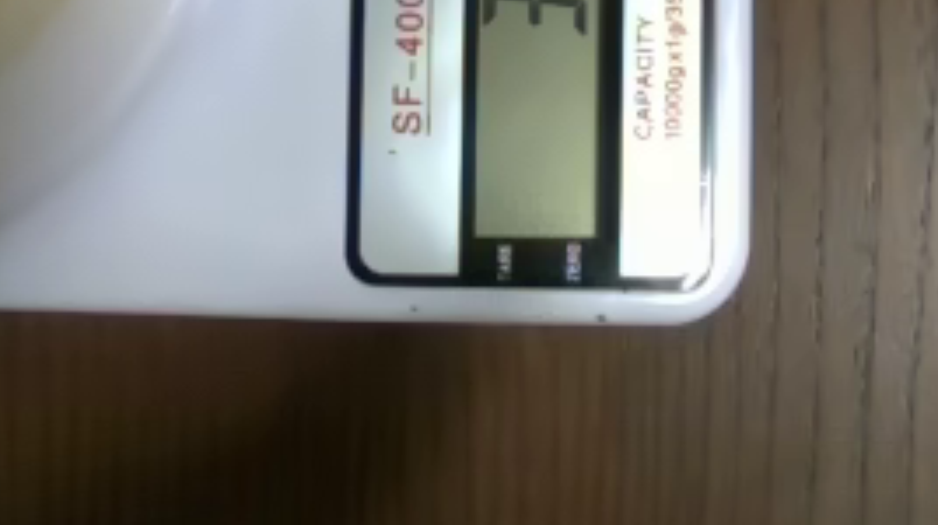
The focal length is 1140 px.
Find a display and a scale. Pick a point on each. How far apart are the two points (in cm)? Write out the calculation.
Display: at (537, 159), depth: about 17.4 cm
Scale: at (372, 103), depth: about 17.4 cm
Offset across the image: about 2.6 cm
Depth offset = 17.4 - 17.4 = 0.0 cm
Straight-line distance = sqrt(offset across the image^2 + depth offset^2) = sqrt(2.6^2 + 0.0^2) = 2.6 cm
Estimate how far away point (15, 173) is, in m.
0.165
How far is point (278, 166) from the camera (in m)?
0.174
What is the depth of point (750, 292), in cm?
18.8
